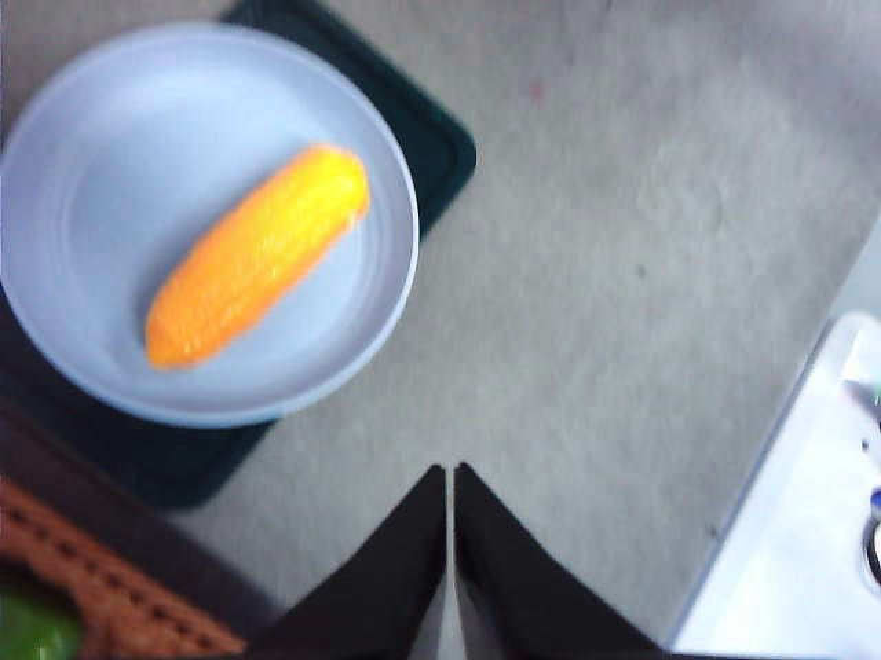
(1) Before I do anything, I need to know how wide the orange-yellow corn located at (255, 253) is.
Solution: roughly 5.0 cm
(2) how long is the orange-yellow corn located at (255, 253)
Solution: roughly 14.7 cm
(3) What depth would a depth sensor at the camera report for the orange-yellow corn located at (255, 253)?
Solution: roughly 30.6 cm
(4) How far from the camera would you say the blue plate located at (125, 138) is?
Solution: roughly 33.8 cm
